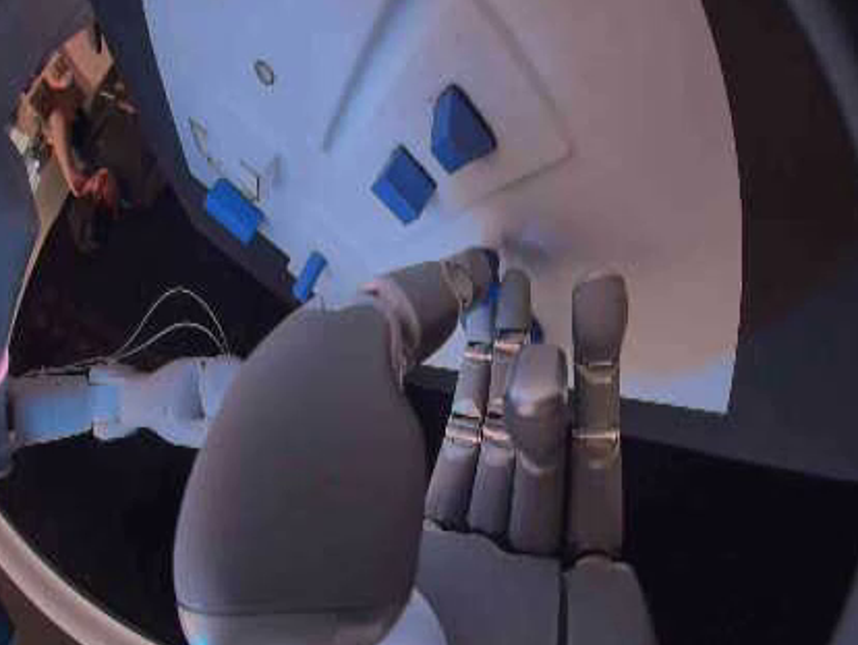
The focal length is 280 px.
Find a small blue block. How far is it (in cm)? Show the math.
Pixel: (405, 187)
Edges: (386, 167), (424, 205)
Size in pixels = √((424 − 386)² + (205 − 167)²) = 54 px
Real size ≈ 2.1 cm
Depth = focal length × real size / size in pixels = 280 × 2.1 / 54 = 10.9 cm
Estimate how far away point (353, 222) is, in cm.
18.5
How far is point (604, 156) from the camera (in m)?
0.069
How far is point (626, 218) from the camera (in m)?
0.080
